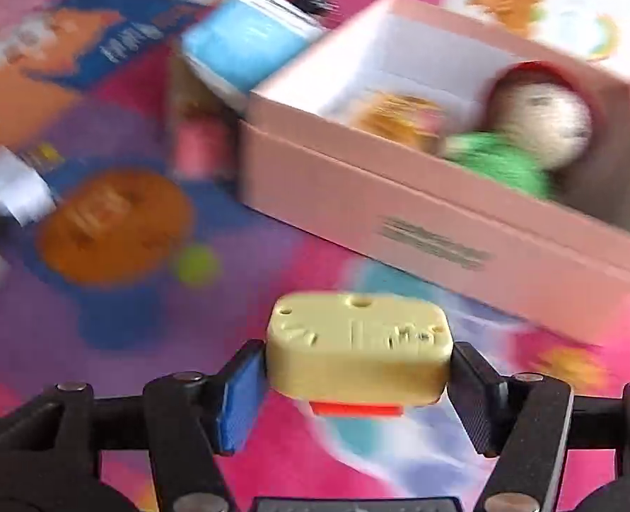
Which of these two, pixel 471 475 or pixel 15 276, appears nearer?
pixel 471 475

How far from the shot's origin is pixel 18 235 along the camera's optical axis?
0.251 metres

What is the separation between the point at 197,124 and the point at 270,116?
0.248 ft

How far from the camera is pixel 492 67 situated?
356 mm

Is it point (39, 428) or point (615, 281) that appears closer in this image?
point (39, 428)

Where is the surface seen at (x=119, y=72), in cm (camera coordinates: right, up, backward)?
(-15.3, 13.9, -37.1)

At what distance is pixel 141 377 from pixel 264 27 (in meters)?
0.203

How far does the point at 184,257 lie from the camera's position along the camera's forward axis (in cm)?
25.6

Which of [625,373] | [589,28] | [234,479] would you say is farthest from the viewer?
[589,28]

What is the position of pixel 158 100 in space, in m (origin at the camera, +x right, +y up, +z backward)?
(-0.110, 0.107, -0.346)

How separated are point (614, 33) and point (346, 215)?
362mm

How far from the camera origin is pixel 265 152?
0.249 metres

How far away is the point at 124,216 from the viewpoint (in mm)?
270

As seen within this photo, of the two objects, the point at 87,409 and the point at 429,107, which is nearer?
the point at 87,409

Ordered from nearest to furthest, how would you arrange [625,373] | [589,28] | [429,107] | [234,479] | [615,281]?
[234,479] → [615,281] → [625,373] → [429,107] → [589,28]

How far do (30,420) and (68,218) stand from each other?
210 millimetres

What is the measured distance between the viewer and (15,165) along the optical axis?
0.258 metres

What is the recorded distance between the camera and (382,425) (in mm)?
205

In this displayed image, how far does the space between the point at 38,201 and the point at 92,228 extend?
34 mm

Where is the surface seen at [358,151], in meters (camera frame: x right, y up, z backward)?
(0.019, 0.045, -0.226)

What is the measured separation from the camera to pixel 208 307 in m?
0.237

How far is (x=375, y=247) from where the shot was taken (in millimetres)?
257
